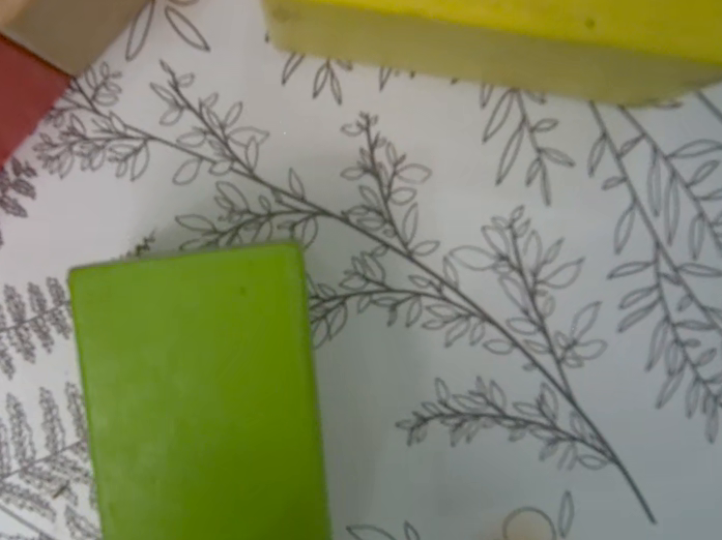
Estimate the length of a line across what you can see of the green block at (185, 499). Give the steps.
True size ≈ 3.0 cm
Opposite edges: (98, 508), (326, 485)
Apparent size = √((326 − 98)² + (508 − 485)²) = 229 px
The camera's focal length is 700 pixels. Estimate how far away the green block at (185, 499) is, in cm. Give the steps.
Distance = focal length × true size / apparent size = 700 × 3.0 / 229 = 9.2 cm
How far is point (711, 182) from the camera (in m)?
0.11
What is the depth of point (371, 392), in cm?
11.6
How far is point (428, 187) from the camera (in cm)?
11.2
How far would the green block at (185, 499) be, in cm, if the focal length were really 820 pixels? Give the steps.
Distance = focal length × true size / apparent size = 820 × 3.0 / 229 = 10.7 cm
